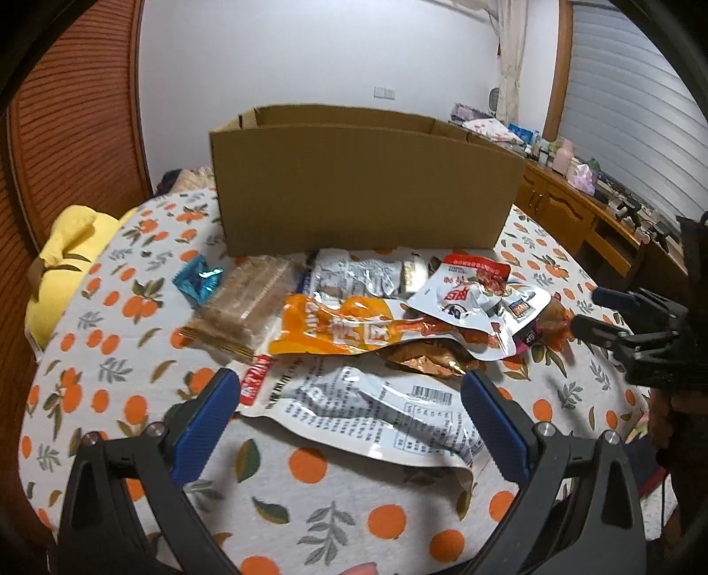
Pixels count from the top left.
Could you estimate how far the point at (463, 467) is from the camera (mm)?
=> roughly 112 mm
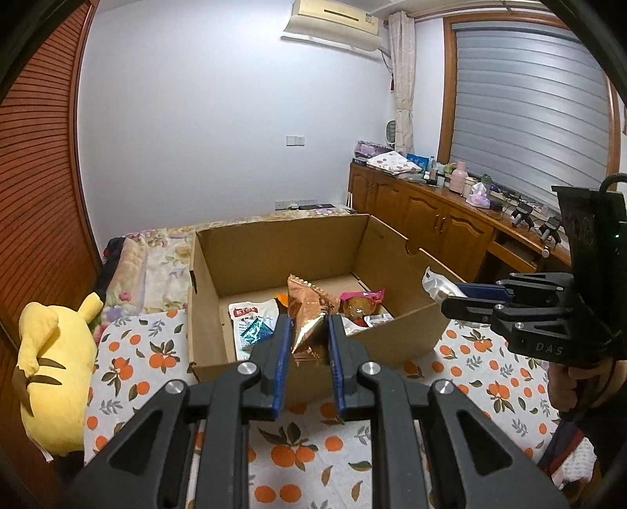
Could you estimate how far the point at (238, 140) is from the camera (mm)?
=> roughly 1738 mm
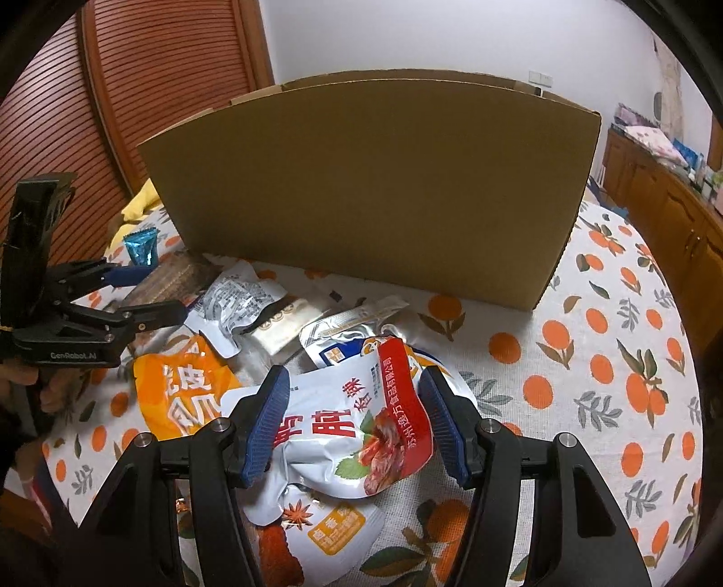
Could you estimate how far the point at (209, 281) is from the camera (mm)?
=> roughly 206 mm
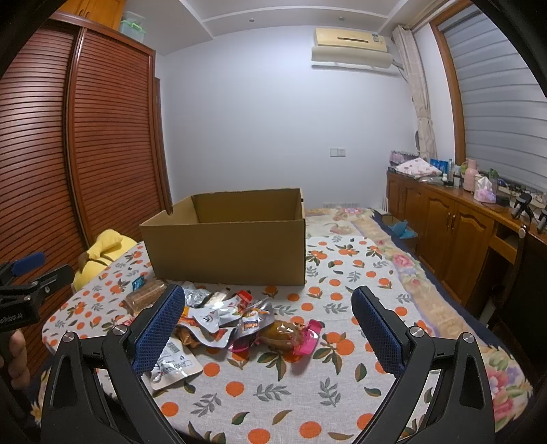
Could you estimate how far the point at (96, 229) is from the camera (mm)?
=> roughly 766 mm
